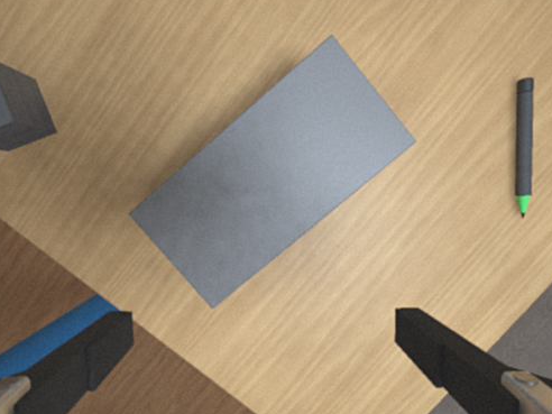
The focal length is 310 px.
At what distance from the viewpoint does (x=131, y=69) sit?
0.232 m

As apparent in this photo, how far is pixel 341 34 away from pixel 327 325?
0.723ft

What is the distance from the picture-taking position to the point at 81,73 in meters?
0.231

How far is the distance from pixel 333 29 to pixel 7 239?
1276 millimetres

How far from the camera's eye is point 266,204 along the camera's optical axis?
17.9 centimetres

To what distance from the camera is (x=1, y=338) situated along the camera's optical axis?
3.441ft

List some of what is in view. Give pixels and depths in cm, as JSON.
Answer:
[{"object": "pen", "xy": [524, 141], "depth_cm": 23.5}, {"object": "box", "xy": [273, 173], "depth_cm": 17.8}]

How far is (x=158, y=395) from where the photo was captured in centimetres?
107.9

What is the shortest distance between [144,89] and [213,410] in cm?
119.2

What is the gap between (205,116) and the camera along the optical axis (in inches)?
9.27

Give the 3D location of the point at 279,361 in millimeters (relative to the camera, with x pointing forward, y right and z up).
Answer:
(249, 3, -126)

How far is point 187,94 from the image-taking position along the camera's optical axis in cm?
23.4

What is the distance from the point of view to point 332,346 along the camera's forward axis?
0.249 metres

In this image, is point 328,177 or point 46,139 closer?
point 328,177

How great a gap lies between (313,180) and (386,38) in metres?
0.134

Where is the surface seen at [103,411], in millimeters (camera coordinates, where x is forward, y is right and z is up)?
(1076, -626, -744)
